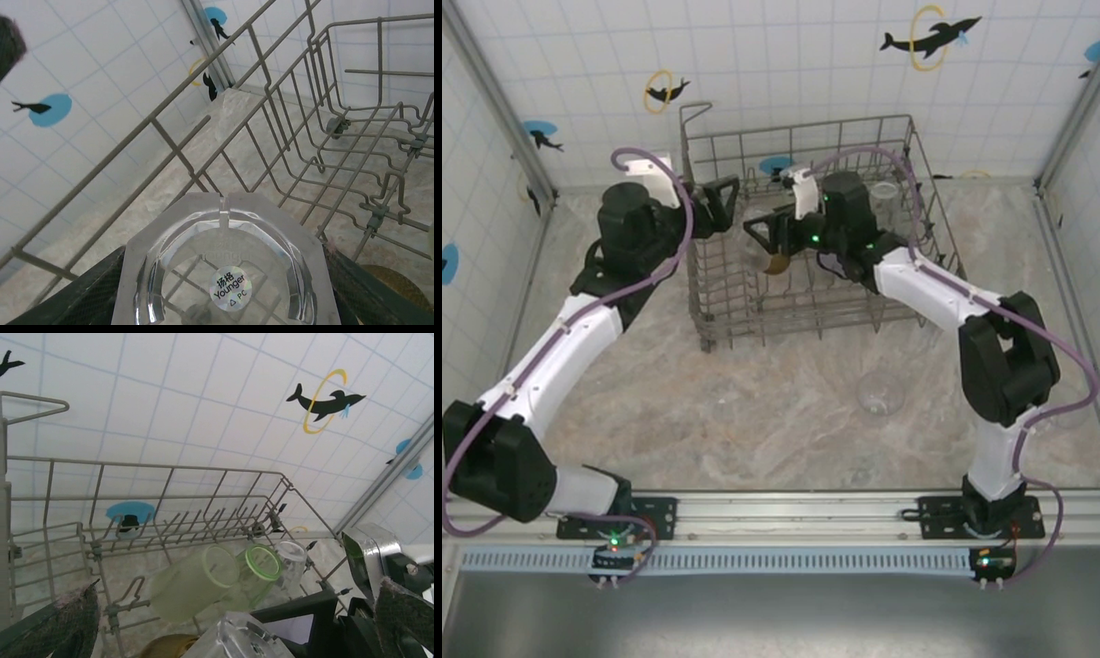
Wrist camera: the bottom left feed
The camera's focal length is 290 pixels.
From the jaws, how far left or right is the amber cup at (x=163, y=655)? In cm, please. No need to be exact. Say it as you would aloud.
Eight centimetres left
Approach-axis distance from fingertips to the amber cup at (x=163, y=655), please. In cm, please. No need to be exact. Say it as you would aloud.
Twelve centimetres
